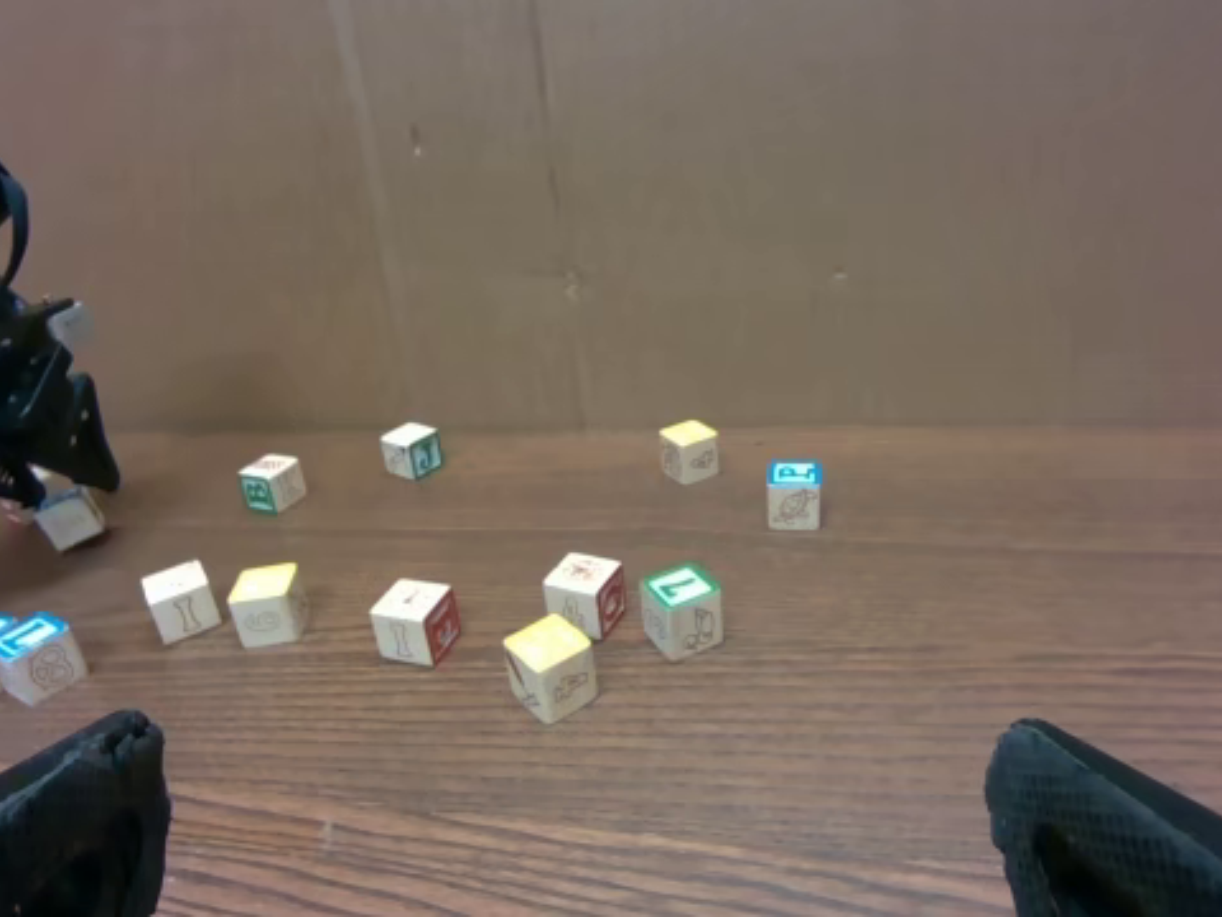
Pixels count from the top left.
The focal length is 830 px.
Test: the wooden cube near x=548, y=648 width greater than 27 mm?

yes

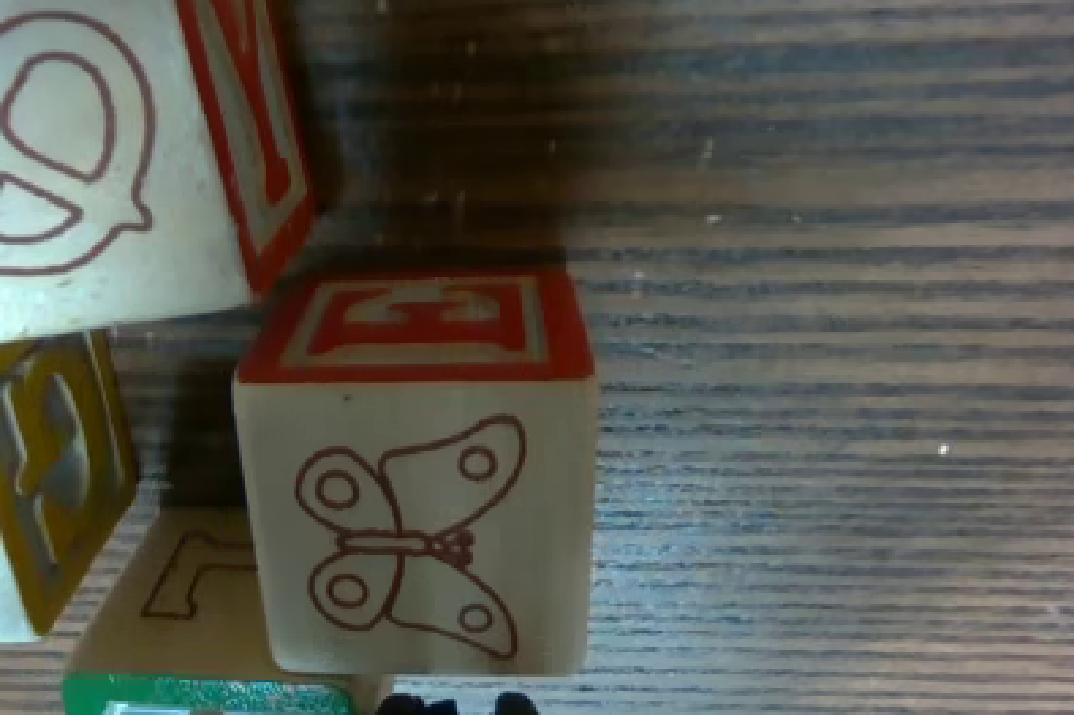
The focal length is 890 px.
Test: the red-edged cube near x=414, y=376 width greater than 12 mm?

yes

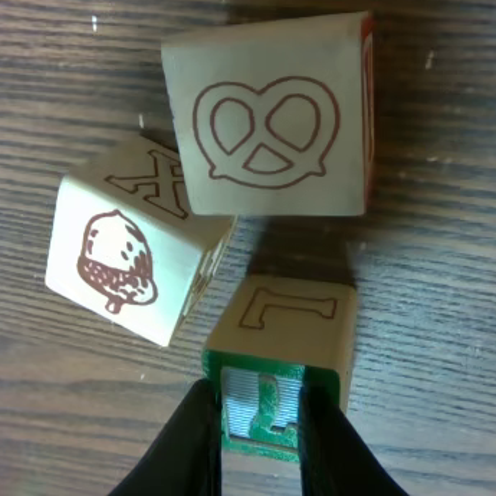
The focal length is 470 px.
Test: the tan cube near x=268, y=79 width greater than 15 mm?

yes

